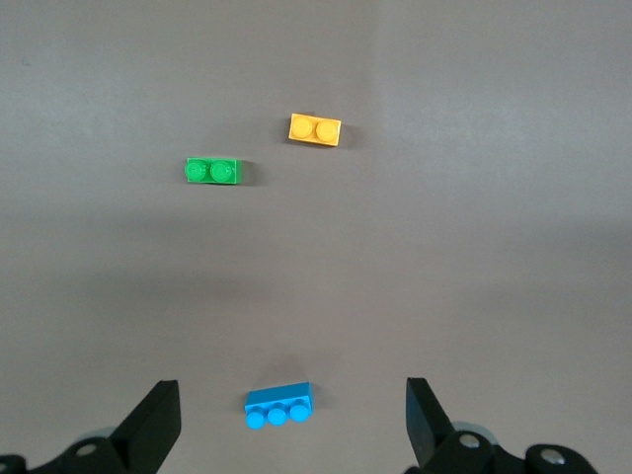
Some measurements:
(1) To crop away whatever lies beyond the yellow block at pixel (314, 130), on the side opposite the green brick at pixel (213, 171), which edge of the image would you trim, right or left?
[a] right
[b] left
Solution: a
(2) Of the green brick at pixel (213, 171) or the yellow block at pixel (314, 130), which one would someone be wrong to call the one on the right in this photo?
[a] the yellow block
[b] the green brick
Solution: b
